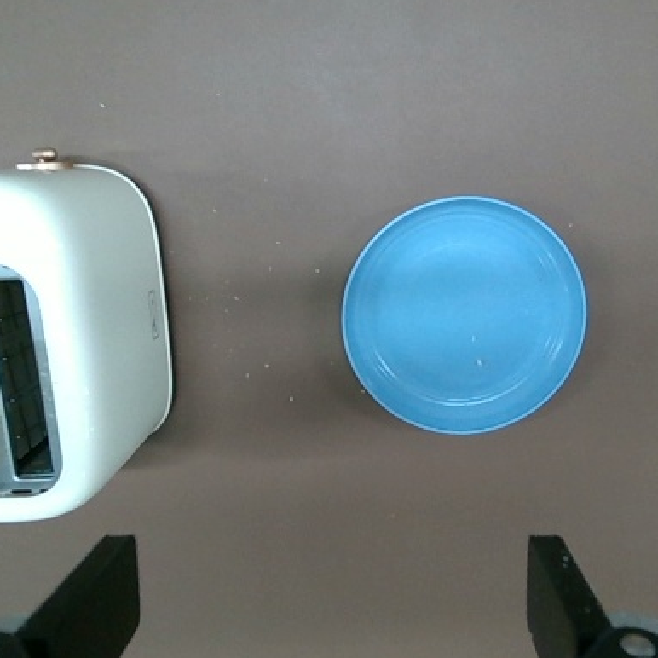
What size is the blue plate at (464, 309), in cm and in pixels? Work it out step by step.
Real size ≈ 19.8 cm
Opposite edges: (343, 314), (585, 314)
Apparent size = 585 − 343 = 242 px
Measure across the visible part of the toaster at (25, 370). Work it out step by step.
Real size ≈ 21.8 cm
Opposite edges: (0, 173), (45, 516)
Apparent size = √((45 − 0)² + (516 − 173)²) = 346 px
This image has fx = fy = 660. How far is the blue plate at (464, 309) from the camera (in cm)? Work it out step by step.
Depth = focal length × real size / apparent size = 660 × 19.8 / 242 = 54.0 cm
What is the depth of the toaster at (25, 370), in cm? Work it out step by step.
Depth = focal length × real size / apparent size = 660 × 21.8 / 346 = 41.6 cm
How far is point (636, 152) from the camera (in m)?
0.53
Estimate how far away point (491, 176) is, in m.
0.54
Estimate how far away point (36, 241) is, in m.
0.39
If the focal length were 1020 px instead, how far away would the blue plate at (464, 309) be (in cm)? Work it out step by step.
Depth = focal length × real size / apparent size = 1020 × 19.8 / 242 = 83.5 cm
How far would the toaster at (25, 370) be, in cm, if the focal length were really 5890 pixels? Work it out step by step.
Depth = focal length × real size / apparent size = 5890 × 21.8 / 346 = 371.1 cm
